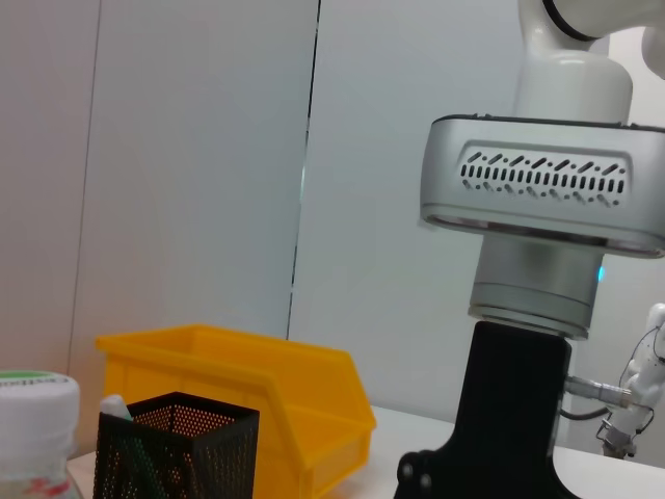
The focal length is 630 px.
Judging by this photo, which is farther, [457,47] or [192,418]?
[457,47]

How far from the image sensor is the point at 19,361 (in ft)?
1.779

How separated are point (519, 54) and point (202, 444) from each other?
68.2 centimetres

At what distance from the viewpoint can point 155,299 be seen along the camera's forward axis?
0.681 m

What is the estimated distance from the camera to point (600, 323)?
2.370m

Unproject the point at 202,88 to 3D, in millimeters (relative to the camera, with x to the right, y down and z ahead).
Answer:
(-141, -186, 725)

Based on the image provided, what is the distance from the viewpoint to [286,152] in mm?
899

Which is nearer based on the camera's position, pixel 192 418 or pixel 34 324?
pixel 192 418

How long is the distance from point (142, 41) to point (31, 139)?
0.554ft

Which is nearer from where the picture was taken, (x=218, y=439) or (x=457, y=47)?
(x=218, y=439)

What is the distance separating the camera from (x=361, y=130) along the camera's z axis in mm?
909

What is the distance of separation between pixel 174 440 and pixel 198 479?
0.088ft

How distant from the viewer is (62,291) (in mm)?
575

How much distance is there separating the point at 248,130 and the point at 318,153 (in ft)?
0.493

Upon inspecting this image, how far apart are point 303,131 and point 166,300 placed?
14.27 inches

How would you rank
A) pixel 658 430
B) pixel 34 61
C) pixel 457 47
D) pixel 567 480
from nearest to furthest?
pixel 34 61
pixel 567 480
pixel 457 47
pixel 658 430

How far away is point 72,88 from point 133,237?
155mm

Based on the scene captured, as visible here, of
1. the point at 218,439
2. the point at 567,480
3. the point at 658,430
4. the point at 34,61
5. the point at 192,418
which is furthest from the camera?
the point at 658,430

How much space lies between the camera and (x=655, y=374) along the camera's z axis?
170.4cm

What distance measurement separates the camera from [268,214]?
86.9 centimetres

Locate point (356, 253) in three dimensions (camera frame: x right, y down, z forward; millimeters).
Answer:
(45, 1, 904)

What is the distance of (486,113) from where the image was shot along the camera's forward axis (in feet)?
2.775

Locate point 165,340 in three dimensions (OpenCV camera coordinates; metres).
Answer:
(-0.156, 0.086, 0.619)
